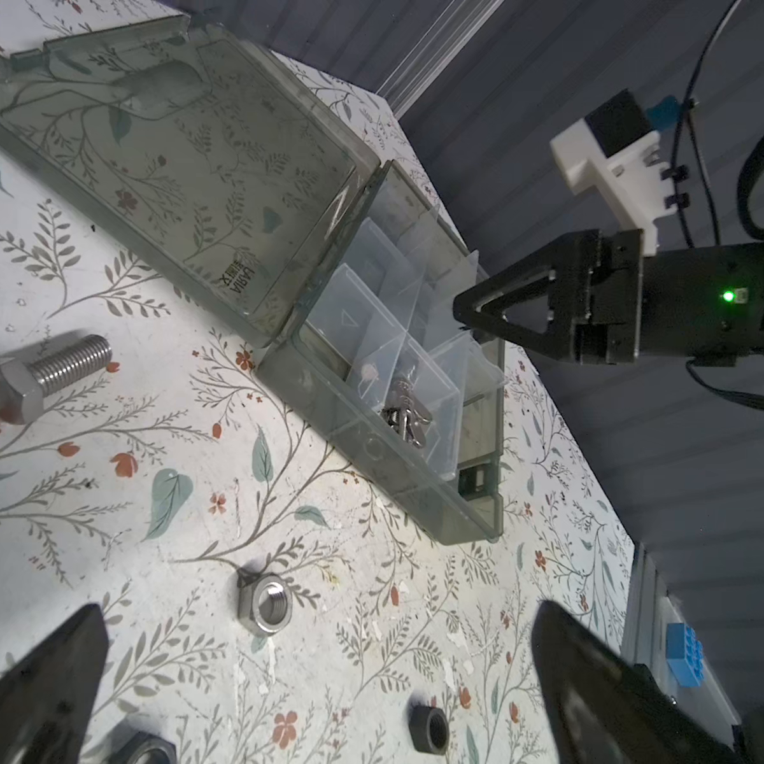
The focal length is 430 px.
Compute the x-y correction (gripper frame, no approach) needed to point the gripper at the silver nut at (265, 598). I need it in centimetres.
2.4 centimetres to the left and 9.4 centimetres down.
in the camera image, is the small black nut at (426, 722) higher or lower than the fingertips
Lower.
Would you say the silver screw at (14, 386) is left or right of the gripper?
Left.
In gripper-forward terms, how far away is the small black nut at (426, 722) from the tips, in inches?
About 2.8 inches.
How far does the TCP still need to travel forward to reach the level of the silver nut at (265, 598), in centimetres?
About 8.2 centimetres.
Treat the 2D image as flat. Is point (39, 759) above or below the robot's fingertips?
Below.
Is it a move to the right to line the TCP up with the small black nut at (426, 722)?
Yes.
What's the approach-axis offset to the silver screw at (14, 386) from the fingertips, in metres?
About 0.085 metres.
